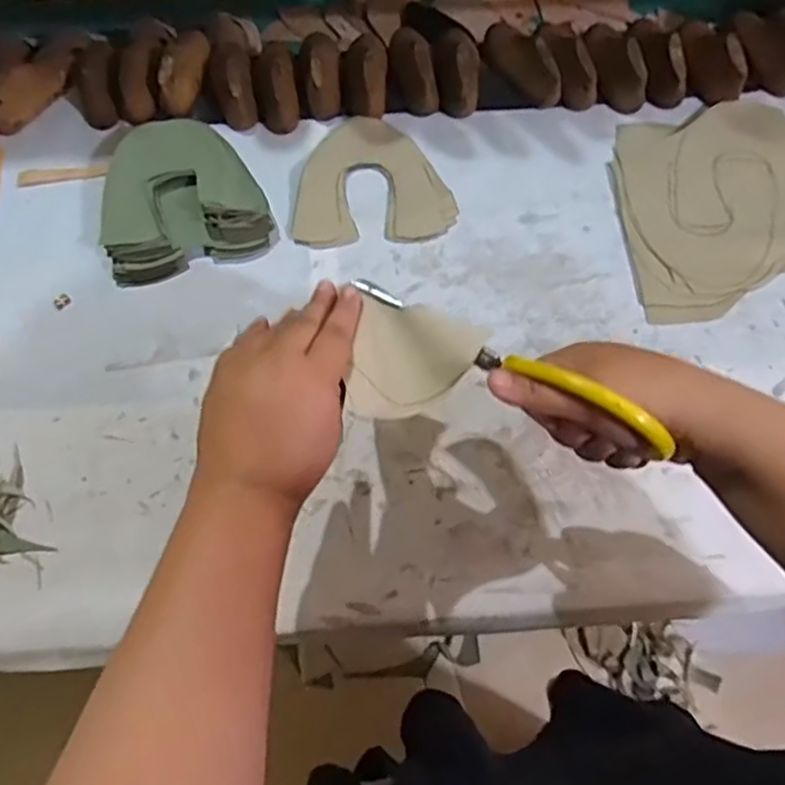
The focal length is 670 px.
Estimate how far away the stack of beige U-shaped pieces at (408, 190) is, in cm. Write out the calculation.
Opposite edges: (292, 209), (458, 209)
True size ≈ 18.5 cm
Size in the image = 458 - 292 = 166 px
Distance from the camera = focal length × true size / size in the image = 670 × 18.5 / 166 = 74.7 cm
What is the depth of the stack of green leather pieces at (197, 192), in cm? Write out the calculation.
Opposite edges: (100, 222), (275, 223)
True size ≈ 18.9 cm
Size in the image = √((275 - 100)² + (223 - 222)²) = 175 px
Distance from the camera = focal length × true size / size in the image = 670 × 18.9 / 175 = 72.4 cm
